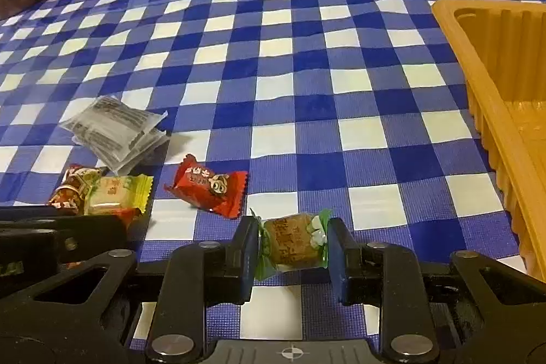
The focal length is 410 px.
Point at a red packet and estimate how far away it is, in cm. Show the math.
Location: (212, 191)
Edges: (175, 175), (242, 196)
Span in pixels = sqrt((242 - 175)^2 + (196 - 175)^2) = 70 px
Actual span: about 3.9 cm
Distance = focal length * actual span / span in pixels = 410 * 3.9 / 70 = 22.8 cm
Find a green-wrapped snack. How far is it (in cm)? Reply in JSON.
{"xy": [293, 241], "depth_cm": 13.7}
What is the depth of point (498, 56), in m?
0.24
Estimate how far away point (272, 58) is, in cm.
32.8
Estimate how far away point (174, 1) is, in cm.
43.5
